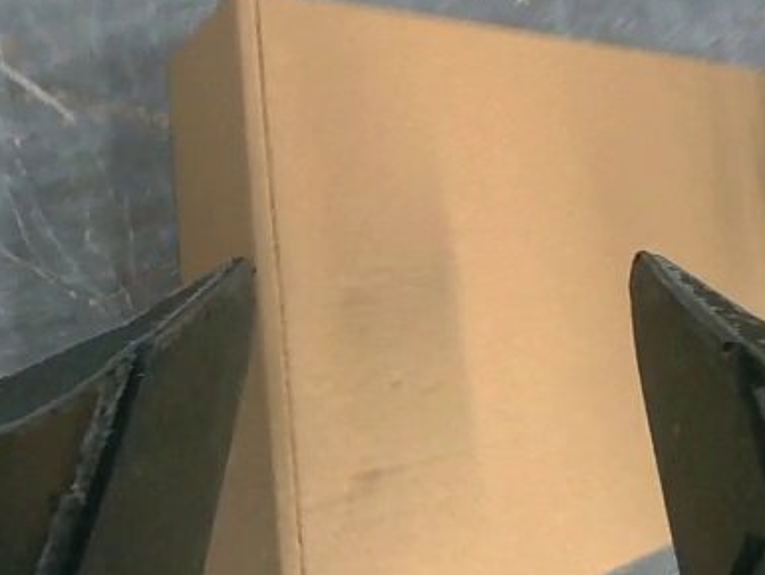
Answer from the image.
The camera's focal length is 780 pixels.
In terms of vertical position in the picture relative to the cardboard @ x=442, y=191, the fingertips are further down.
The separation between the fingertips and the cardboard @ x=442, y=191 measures 8.7 centimeters.
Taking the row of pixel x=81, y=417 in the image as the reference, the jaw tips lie above it.
